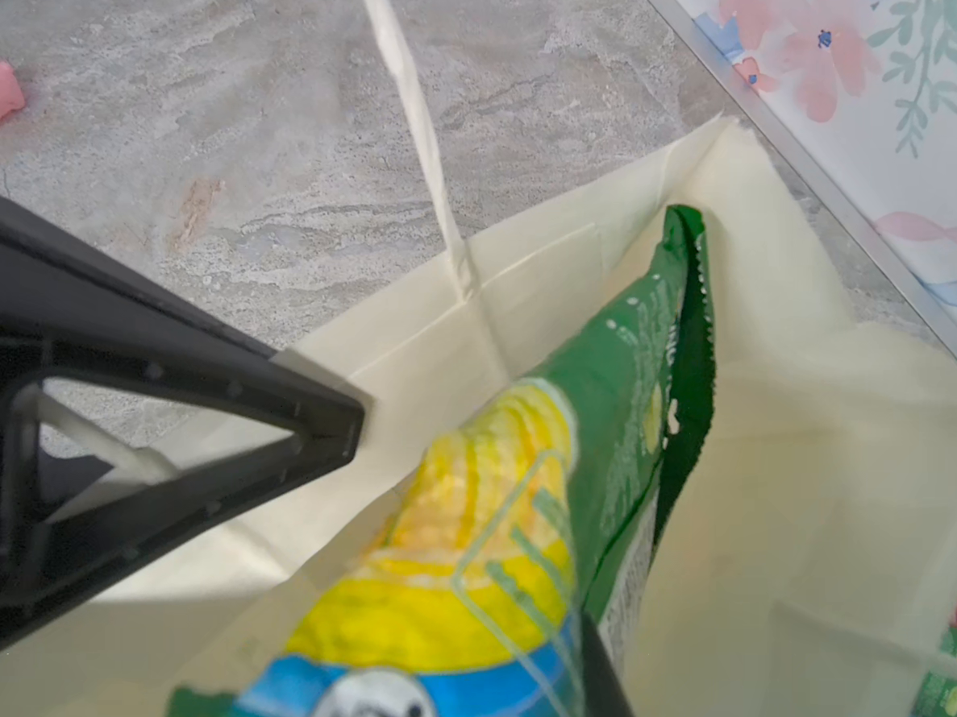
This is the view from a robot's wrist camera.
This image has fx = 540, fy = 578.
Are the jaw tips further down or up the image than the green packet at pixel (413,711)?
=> up
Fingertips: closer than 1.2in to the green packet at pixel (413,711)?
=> no
